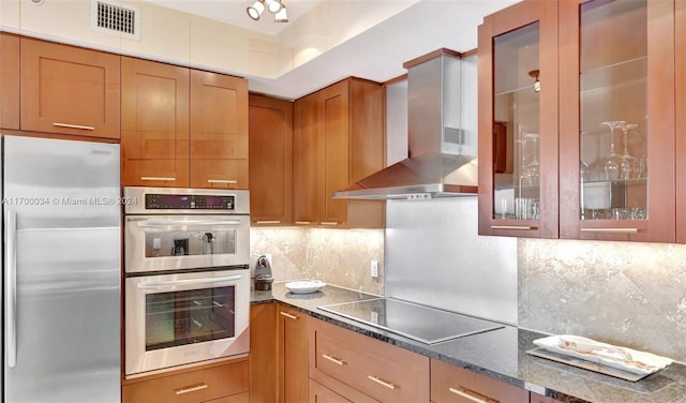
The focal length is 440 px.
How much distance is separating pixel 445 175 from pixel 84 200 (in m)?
1.74

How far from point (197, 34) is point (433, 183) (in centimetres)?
168

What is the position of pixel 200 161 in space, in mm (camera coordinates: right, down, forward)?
(-865, -245, 2703)

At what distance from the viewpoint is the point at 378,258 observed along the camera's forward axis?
119 inches

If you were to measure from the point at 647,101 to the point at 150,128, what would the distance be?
2.36 m

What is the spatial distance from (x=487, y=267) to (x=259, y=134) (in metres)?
1.84

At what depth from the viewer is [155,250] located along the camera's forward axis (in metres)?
2.49

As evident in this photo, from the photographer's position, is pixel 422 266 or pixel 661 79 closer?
pixel 661 79

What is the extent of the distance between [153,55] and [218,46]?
1.26 feet

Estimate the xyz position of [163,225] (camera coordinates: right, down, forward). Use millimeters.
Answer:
(-1008, 135, 2492)

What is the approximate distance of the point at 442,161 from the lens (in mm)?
2262

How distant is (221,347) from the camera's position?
2686 millimetres

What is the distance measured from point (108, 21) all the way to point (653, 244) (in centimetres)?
275

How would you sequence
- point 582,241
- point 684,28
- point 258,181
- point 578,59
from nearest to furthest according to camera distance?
point 684,28 < point 578,59 < point 582,241 < point 258,181

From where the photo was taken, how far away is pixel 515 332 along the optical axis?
6.77 ft

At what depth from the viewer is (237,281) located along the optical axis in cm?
273

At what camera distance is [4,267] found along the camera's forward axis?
1945 millimetres

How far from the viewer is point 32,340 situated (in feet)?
6.56

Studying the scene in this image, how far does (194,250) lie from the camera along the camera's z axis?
2621 millimetres

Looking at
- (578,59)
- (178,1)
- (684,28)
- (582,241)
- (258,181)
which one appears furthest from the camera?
(258,181)

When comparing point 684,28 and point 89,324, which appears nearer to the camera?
point 684,28

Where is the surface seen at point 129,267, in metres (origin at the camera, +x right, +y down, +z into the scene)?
(-1.15, 0.36, 2.40)

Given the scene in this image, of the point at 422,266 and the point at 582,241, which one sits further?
the point at 422,266
